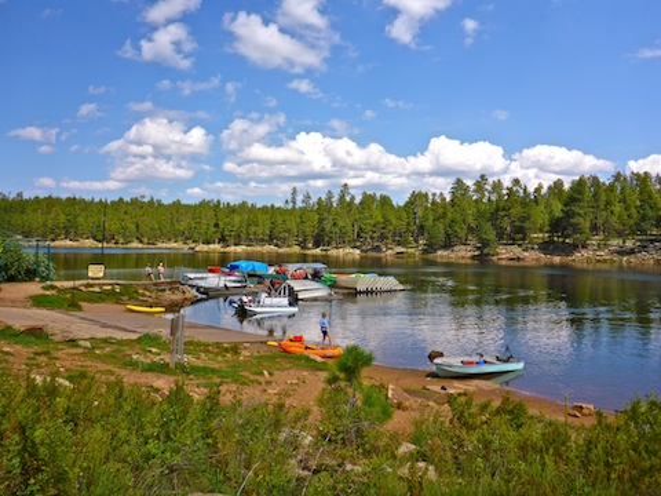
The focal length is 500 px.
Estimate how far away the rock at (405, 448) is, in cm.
933.6
